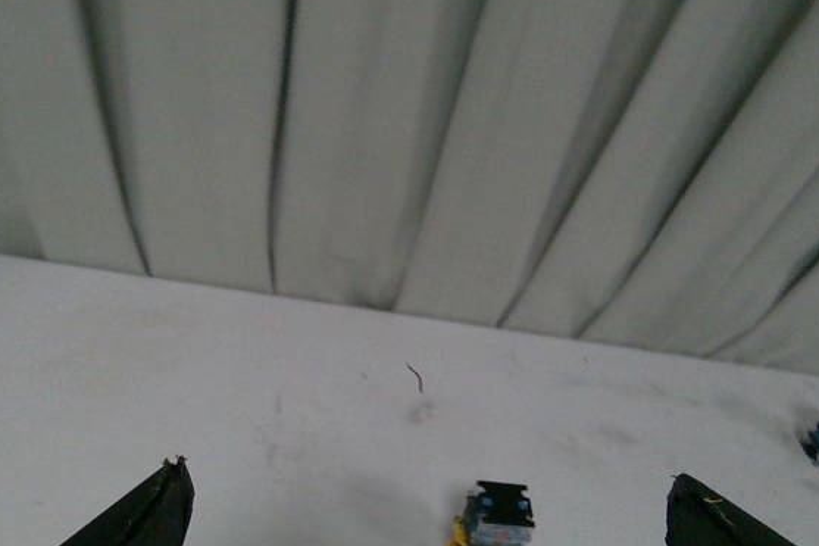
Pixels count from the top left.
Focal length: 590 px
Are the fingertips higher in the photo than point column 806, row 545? Yes.
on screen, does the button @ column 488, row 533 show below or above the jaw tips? In the frame, the button @ column 488, row 533 is below the jaw tips.
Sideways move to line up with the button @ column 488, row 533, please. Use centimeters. That's 6.2cm to the right.
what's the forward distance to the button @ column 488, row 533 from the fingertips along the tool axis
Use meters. About 0.164m.
